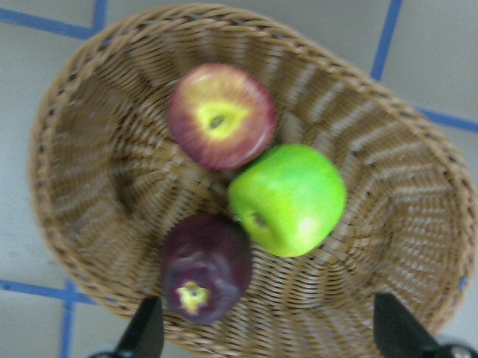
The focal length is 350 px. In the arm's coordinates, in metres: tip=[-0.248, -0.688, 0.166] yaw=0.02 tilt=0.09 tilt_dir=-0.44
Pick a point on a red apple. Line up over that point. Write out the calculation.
Red apple: pixel (221, 111)
Spot straight below the gripper: (246, 237)
Error right in the image ≈ -0.016 m
Error up in the image ≈ 0.091 m
Image right, in the arm's axes = (cos(yaw), sin(yaw)) = (cos(0.02), sin(0.02)) = (1.000, 0.020)
Image up, in the arm's axes = (-sin(yaw), cos(yaw)) = (-0.020, 1.000)
Move = error right × image right + error up × image up = -0.016 × (1.000, 0.020) + 0.091 × (-0.020, 1.000) = (-0.018, 0.091) m
Target = tip + move = (-0.248, -0.688) + (-0.018, 0.091) = (-0.266, -0.597) m
Length of the move = √((-0.018)² + 0.091²) = 0.093 m
Lined up before the move (within 0.02 m)? 0.093 ≥ 0.02, so no
